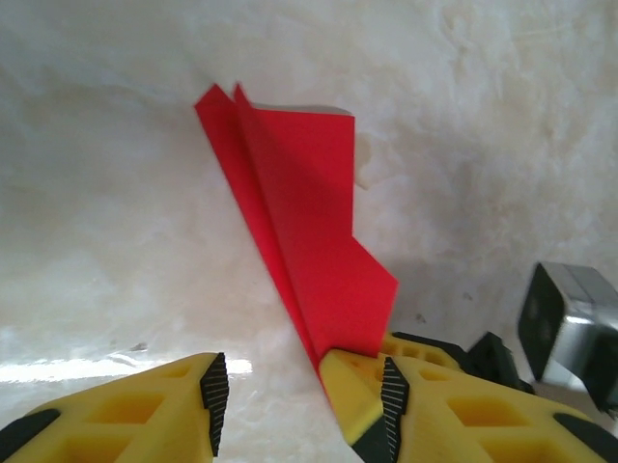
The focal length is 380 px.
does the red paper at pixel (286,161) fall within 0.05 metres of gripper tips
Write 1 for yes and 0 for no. 0
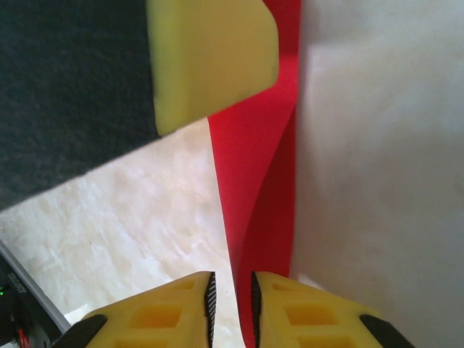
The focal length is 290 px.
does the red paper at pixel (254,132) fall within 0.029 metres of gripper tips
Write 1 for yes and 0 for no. 0
